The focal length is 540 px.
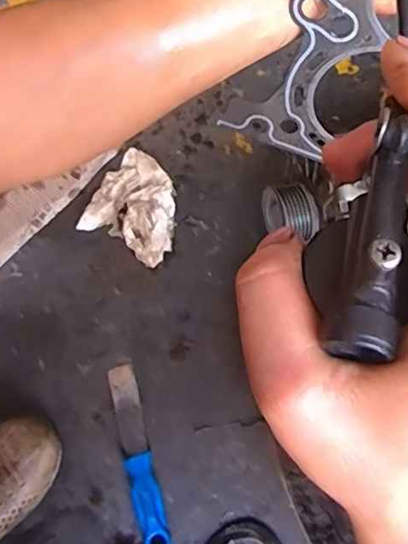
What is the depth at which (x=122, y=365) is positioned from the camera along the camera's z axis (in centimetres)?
69.1

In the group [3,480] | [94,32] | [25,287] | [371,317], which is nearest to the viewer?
[371,317]

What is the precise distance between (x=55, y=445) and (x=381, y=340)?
22.28 inches

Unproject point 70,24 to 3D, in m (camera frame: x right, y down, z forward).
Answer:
(-0.068, -0.128, 0.277)

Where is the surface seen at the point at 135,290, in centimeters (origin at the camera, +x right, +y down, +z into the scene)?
(-8.7, 2.2, 71.9)

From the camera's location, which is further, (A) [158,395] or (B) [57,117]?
(A) [158,395]

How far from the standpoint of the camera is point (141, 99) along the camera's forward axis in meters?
0.298

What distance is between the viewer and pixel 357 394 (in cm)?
14.6

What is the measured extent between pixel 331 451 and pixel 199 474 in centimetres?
52.8

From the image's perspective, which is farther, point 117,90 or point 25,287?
point 25,287

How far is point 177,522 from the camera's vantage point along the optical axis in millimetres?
637

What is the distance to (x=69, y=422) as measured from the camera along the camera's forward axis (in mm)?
679

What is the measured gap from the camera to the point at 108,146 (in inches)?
12.46

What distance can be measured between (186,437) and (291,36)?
0.493 meters

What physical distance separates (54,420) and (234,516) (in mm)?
238

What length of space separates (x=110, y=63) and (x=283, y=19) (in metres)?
0.098

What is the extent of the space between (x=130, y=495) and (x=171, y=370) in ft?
0.472

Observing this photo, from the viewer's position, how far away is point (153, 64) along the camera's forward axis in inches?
11.49

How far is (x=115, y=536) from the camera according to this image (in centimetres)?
63.7

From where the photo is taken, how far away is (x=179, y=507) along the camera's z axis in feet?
2.098

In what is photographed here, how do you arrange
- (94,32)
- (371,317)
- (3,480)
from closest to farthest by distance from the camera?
(371,317), (94,32), (3,480)

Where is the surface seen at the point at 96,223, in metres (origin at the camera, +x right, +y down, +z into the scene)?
(-0.141, -0.067, 0.735)

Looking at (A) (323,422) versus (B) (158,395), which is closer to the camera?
(A) (323,422)
